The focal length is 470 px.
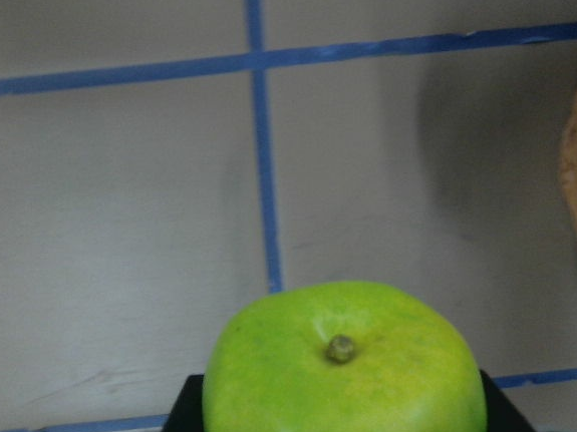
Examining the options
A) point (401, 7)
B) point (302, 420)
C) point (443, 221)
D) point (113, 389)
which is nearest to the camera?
point (302, 420)

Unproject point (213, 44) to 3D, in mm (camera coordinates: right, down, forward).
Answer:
(-45, -102, 280)

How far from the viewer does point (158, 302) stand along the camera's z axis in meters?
0.317

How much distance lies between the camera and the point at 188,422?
123 mm

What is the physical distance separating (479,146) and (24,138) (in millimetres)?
284

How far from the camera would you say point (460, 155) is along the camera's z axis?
29.6 cm

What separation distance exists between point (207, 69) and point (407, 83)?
122 millimetres

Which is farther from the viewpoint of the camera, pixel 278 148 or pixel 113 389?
pixel 113 389

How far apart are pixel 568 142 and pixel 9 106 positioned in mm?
326

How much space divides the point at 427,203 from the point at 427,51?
0.310ft

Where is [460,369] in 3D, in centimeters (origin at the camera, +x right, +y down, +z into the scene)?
(5.3, 4.8, 14.3)

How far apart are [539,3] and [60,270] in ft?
1.127

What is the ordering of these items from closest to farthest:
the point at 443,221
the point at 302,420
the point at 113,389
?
1. the point at 302,420
2. the point at 443,221
3. the point at 113,389

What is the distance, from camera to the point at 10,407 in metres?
0.334

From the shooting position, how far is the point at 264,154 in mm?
295

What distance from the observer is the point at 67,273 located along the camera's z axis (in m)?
0.312

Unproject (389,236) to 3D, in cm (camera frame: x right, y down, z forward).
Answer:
(6.7, 1.3, 30.8)

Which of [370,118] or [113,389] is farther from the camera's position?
[113,389]

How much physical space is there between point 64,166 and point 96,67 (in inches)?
2.55

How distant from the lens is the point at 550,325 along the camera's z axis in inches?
12.75

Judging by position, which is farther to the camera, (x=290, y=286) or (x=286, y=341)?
(x=290, y=286)

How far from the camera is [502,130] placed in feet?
0.959

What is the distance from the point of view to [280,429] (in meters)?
0.134
